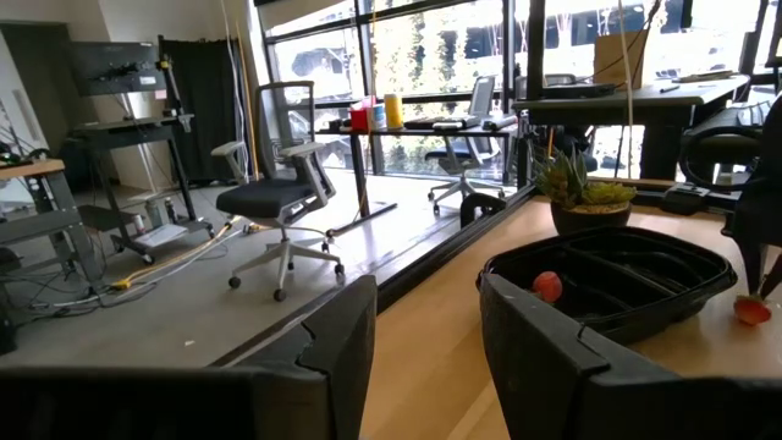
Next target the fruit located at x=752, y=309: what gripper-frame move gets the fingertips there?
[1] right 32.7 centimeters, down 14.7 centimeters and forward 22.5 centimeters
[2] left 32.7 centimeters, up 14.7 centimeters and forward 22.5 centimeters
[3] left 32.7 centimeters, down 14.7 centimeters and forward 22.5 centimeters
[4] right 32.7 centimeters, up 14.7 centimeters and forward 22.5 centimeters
1

